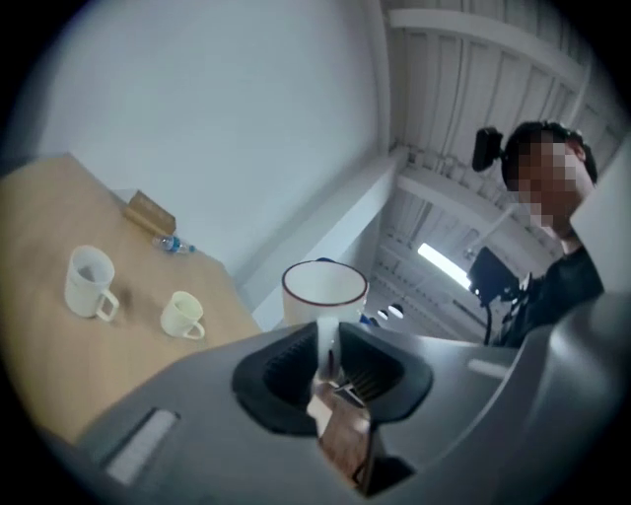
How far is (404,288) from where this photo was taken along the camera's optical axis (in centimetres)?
427.2

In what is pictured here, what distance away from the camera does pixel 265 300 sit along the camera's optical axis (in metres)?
1.039

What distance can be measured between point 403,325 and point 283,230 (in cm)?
488.6

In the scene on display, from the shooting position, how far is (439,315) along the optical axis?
11.705 feet

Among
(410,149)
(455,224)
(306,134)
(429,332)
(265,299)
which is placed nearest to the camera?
(306,134)

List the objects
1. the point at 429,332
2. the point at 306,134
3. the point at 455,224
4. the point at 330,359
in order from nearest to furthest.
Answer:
the point at 330,359
the point at 306,134
the point at 455,224
the point at 429,332

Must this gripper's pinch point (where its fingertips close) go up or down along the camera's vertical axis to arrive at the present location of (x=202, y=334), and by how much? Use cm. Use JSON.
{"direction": "down", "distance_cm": 14.5}

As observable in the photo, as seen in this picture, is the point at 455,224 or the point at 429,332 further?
the point at 429,332

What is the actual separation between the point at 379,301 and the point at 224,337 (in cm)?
498.0

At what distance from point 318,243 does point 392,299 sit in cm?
448.5

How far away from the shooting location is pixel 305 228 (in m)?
1.209

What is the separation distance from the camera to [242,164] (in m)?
0.643

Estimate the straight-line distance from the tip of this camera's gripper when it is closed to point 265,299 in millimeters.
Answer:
1055

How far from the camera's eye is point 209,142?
0.472 metres

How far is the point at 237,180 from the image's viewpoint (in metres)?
0.673

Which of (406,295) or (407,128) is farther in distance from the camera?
(406,295)

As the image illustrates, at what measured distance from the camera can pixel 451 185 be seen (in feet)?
4.301

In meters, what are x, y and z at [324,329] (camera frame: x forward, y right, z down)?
(0.098, 0.003, 0.056)

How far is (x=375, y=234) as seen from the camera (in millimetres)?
2902

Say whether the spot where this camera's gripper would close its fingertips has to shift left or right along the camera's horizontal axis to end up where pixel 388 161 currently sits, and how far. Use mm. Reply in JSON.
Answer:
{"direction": "right", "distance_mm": 719}

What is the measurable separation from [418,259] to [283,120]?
3.559 m

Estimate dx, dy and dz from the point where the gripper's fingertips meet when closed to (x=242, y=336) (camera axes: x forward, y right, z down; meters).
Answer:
(0.363, -0.302, 0.268)

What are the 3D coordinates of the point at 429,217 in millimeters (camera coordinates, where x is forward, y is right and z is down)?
(2039, 1727, -535)

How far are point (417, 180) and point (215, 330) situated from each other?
6.904 feet

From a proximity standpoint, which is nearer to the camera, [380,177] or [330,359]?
[330,359]

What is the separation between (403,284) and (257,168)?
4926 mm

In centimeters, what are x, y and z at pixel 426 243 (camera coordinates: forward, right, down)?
(250.5, 201.9, -15.1)
